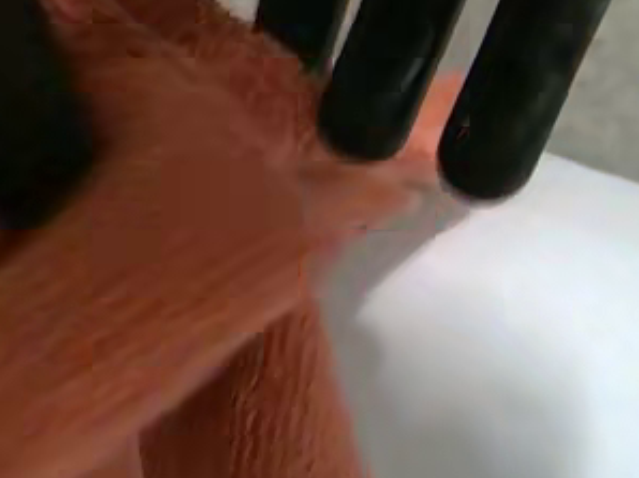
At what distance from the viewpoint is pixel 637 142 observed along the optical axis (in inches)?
20.32

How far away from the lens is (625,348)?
1.131ft

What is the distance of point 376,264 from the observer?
35.8cm

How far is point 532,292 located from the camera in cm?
36.4

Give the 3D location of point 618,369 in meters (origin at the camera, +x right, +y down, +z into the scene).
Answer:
(0.110, 0.048, 0.330)

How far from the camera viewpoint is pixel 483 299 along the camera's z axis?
0.350 m

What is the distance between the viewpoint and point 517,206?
44.2 cm

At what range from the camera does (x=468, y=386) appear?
30.0 centimetres

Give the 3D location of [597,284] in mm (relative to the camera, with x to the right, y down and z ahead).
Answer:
(120, 19, 385)

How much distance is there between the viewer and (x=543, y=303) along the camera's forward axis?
0.357 metres

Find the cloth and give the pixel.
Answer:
[80, 324]

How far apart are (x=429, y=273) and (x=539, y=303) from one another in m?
0.045
